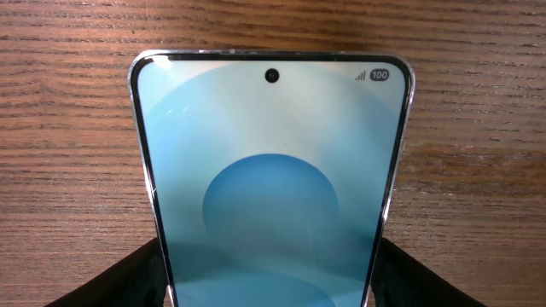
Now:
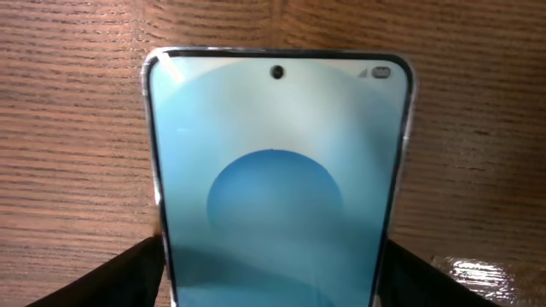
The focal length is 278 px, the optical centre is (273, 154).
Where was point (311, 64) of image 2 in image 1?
moved
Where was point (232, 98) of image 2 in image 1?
moved
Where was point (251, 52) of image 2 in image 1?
moved
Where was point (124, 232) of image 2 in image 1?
[33, 141]
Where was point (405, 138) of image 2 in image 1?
moved
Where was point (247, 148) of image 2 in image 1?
moved
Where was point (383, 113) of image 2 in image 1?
moved
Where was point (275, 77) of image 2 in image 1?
moved
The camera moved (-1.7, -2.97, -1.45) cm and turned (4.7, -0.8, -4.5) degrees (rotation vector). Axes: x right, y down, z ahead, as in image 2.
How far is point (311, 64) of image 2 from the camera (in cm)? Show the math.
Match in image 1: it moved, so can't triangulate
Estimated depth ≈ 7.3 cm
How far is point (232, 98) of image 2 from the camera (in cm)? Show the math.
Match in image 1: it moved, so can't triangulate
Estimated depth ≈ 7.3 cm
